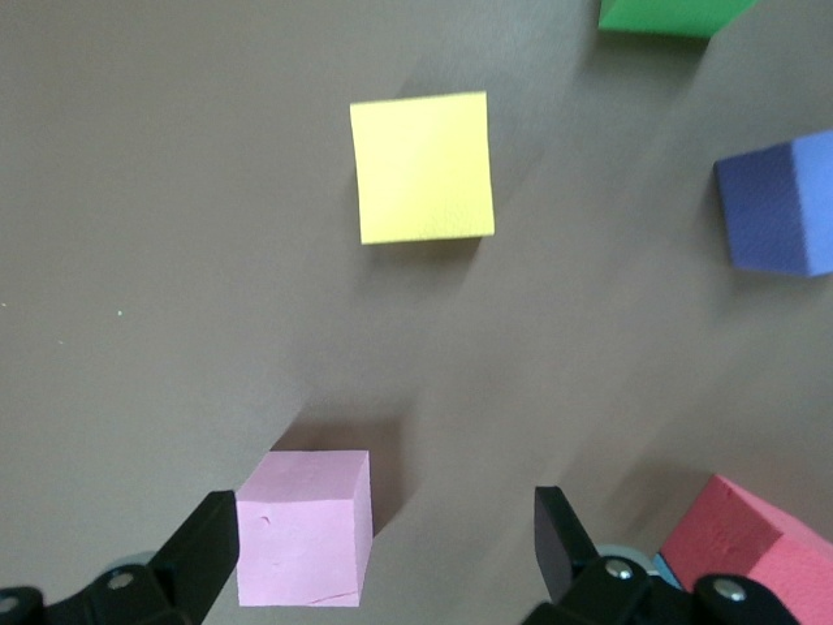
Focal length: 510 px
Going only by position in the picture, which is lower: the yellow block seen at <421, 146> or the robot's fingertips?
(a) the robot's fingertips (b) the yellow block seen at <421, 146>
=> a
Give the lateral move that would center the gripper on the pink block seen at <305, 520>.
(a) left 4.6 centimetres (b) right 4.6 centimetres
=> a
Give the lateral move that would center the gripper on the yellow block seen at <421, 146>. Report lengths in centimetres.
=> Right 1.2 centimetres.
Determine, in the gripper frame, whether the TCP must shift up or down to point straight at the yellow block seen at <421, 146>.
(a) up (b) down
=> a
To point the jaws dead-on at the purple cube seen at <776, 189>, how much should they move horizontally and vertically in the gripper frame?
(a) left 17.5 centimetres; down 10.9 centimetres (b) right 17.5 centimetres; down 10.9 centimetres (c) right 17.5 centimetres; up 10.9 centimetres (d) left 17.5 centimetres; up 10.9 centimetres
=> c
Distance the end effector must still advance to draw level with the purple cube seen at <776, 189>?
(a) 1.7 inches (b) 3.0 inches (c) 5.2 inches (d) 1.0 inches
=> b
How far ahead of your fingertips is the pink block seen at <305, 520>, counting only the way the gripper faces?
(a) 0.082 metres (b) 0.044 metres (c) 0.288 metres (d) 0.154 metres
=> a
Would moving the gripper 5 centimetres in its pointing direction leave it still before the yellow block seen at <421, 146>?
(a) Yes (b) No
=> a
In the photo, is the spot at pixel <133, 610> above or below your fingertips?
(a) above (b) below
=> b
